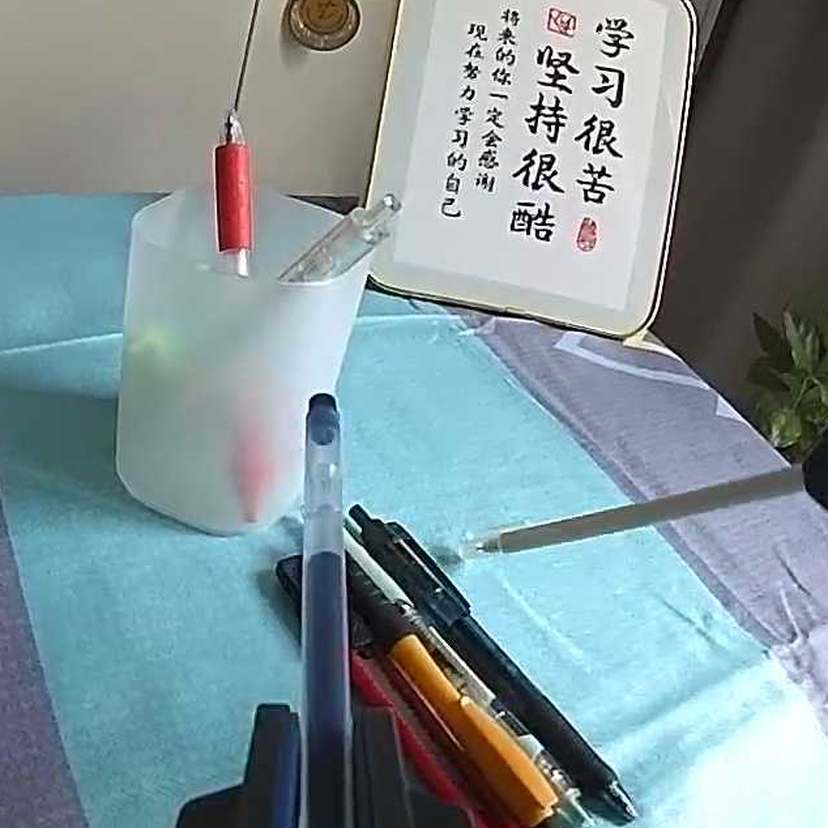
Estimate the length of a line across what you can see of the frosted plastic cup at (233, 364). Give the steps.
True span: about 11.6 cm
Edge pixels: (210, 531), (257, 194)
Apparent span = sqrt((257 - 210)^2 + (531 - 194)^2) = 340 px
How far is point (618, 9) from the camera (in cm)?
39.6
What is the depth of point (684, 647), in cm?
27.8
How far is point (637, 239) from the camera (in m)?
0.447
